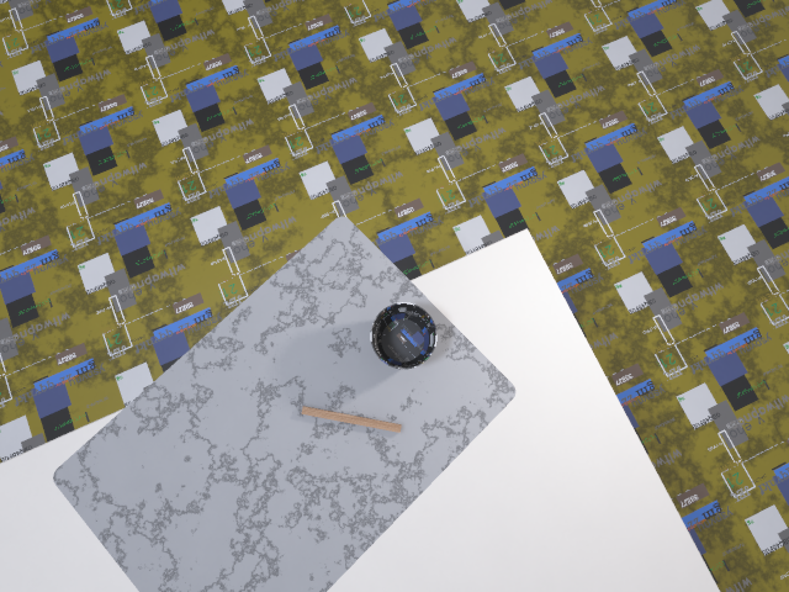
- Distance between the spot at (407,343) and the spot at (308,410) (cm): 18.1 centimetres
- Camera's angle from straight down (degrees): 11 deg
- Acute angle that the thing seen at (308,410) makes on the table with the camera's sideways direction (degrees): 10 deg
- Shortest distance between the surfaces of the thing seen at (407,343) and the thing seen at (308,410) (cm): 8.6 centimetres
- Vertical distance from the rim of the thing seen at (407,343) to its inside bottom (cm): 7.5 centimetres
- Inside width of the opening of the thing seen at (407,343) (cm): 9.2 centimetres
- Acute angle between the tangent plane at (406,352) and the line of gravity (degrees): 90 deg
